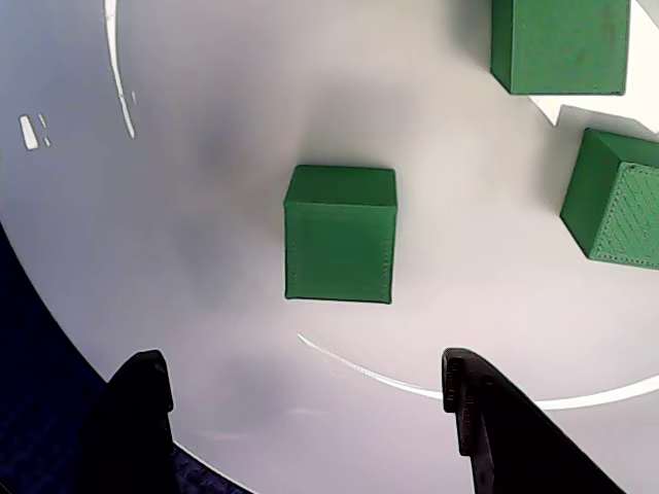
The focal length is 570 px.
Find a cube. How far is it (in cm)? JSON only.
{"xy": [340, 208], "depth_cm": 10.6}
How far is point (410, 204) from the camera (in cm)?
12.5
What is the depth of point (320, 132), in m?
0.117
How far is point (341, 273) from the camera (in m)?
0.111
